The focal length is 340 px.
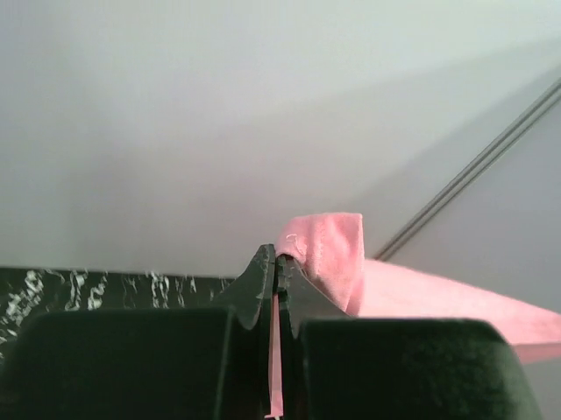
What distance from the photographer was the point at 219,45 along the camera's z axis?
46.2 cm

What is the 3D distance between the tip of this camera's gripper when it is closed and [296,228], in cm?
1.8

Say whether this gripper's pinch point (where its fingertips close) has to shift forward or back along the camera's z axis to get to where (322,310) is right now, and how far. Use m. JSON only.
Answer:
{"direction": "back", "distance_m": 0.067}

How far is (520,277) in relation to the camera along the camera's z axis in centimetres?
78.8

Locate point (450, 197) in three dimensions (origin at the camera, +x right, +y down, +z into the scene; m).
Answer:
(0.462, -0.044, 0.934)

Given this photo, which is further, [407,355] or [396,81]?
[396,81]

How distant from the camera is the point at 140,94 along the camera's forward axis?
1.560ft

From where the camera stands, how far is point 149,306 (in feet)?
2.371

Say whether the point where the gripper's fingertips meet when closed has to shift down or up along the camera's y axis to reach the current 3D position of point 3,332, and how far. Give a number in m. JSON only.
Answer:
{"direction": "down", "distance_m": 0.175}

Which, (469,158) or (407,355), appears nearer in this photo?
(407,355)

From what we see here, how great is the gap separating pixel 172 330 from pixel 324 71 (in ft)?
1.866

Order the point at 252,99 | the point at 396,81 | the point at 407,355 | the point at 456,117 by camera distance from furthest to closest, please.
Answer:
the point at 456,117
the point at 396,81
the point at 252,99
the point at 407,355

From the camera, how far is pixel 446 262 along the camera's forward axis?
929mm

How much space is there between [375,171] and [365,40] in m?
0.318

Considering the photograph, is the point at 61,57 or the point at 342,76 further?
the point at 342,76

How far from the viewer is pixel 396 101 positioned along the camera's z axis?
640 mm

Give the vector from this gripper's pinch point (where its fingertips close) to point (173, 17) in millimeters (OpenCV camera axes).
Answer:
(-132, -262, 268)

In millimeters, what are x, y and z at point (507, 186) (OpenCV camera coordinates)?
(557, -65, 837)

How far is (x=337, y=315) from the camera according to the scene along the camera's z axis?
79 millimetres

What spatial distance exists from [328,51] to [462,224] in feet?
2.072

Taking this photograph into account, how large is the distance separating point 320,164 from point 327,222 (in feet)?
1.896

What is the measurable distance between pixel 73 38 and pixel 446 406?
0.507 metres

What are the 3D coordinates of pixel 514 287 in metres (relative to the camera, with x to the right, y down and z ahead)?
(0.548, 0.175, 0.795)

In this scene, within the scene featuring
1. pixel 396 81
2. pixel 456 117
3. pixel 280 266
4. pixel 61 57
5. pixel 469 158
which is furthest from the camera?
pixel 469 158

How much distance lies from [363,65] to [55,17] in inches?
16.85

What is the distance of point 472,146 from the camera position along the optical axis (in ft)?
2.714

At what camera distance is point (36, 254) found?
2.068ft
